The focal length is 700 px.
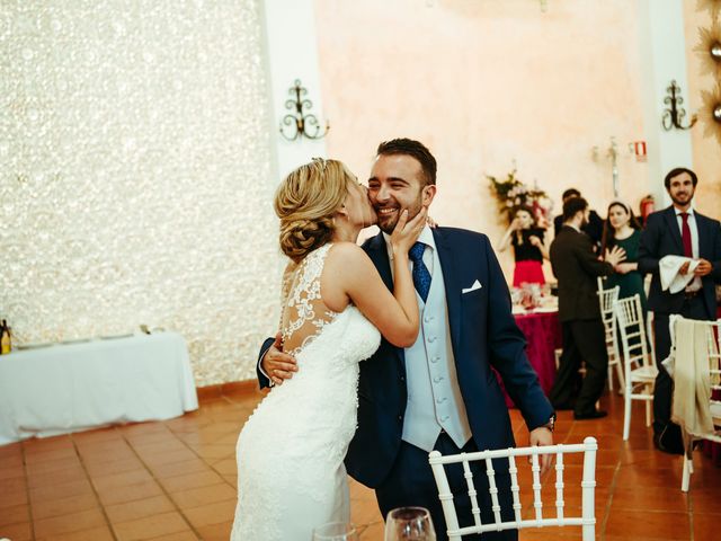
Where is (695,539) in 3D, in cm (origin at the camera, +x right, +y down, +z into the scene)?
(150, 120, 311)

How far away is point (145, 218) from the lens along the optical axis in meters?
7.02

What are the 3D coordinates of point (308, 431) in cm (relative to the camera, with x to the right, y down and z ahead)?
(-14, 44, 192)

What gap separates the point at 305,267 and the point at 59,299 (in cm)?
550

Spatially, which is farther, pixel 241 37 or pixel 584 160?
pixel 584 160

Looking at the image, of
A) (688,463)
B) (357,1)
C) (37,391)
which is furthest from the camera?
(357,1)

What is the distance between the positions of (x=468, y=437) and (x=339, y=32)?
735 centimetres

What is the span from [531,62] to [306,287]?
8.47m

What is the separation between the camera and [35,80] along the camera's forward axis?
6621mm

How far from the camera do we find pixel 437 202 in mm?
9070

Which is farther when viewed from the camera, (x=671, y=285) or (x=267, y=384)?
(x=671, y=285)

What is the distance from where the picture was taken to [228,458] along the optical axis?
4.90 m

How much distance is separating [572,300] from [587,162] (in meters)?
4.74

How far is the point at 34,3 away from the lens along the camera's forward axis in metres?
6.61

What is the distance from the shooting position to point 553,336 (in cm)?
593

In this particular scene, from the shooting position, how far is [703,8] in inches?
363

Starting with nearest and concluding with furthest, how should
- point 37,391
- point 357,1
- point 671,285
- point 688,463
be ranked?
point 688,463, point 671,285, point 37,391, point 357,1

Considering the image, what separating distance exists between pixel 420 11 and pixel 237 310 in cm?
459

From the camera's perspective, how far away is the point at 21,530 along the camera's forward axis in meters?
3.88

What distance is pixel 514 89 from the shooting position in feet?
31.1

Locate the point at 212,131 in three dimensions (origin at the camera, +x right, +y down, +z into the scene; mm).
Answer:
(-1547, -1453, 7270)

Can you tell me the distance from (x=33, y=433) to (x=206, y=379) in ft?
5.82
